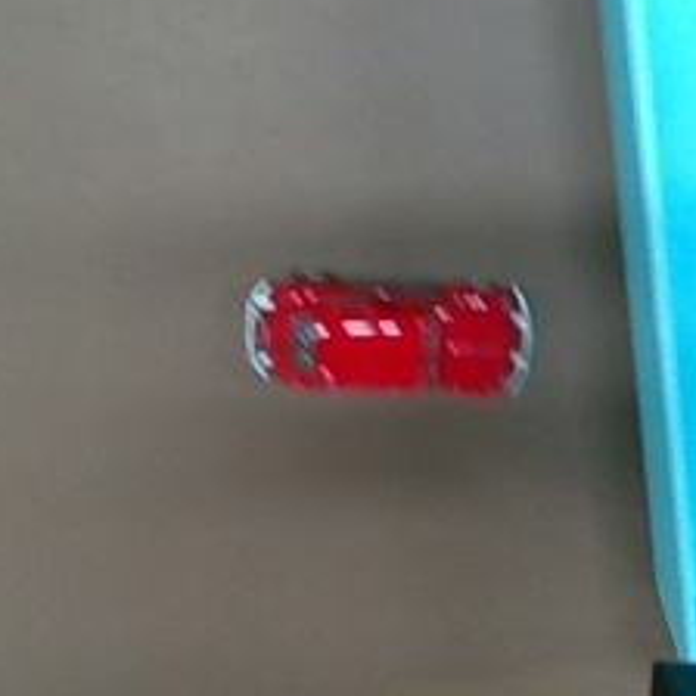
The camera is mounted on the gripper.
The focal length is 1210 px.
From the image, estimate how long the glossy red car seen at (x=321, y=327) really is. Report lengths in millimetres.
116 mm, roughly.
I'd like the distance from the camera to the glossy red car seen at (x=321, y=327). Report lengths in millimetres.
475 mm.
